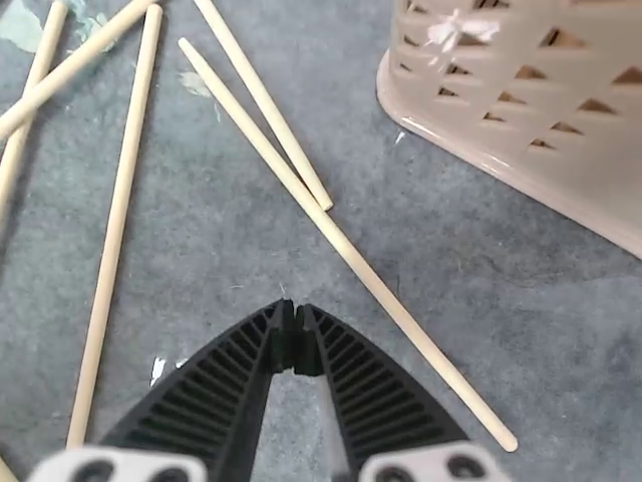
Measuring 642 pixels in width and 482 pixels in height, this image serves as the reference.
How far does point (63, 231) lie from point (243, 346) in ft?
0.370

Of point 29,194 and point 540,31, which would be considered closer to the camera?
point 540,31

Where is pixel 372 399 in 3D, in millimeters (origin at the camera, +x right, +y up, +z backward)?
(8, -31, -90)

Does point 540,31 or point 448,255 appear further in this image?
point 448,255

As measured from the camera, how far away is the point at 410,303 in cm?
16.7

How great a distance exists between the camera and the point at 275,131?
172 mm

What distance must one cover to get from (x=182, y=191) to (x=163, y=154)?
17 mm

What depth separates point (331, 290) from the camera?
0.559 ft

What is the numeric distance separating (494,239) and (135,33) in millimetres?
164

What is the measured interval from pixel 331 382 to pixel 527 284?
0.100m

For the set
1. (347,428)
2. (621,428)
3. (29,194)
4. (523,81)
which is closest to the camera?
(347,428)

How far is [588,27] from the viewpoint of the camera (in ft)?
0.262

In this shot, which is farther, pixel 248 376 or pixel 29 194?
pixel 29 194

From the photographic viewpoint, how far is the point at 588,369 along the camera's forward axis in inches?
6.31

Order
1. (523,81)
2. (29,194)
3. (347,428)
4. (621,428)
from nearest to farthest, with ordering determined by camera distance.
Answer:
(347,428) → (523,81) → (621,428) → (29,194)

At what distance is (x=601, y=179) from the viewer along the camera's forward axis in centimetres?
13.1

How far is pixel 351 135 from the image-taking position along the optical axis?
6.85 inches

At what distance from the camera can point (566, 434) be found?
0.159m

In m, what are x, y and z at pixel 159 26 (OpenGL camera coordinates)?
(-0.069, 0.087, -0.184)

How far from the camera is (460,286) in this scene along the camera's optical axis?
0.166m

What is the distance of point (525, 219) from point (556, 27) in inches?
3.63

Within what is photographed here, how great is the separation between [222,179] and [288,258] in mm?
41

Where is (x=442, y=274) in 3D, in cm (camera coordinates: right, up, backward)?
(4.1, -1.2, -16.7)
